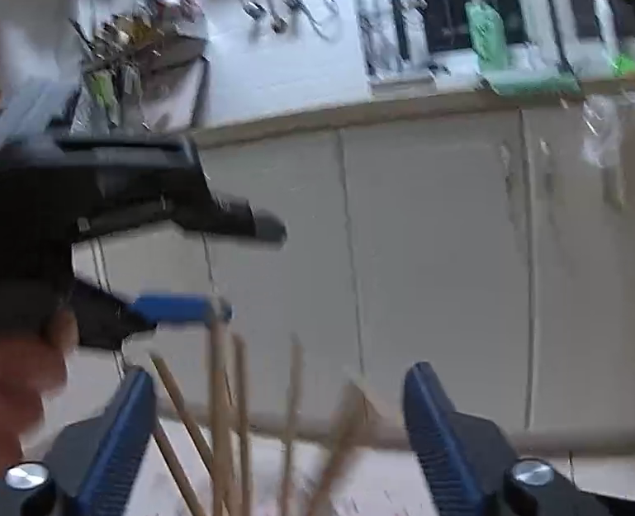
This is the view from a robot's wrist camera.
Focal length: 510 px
Point (442, 484) lies at roughly 9.6 cm from the camera.
Relative to the camera, point (1, 239) sits at a depth of 17.3 cm.
The actual distance between point (612, 327) and point (442, 484) is close to 96.6 cm.
Of point (499, 314) and point (262, 455), the one farther from the camera is point (262, 455).
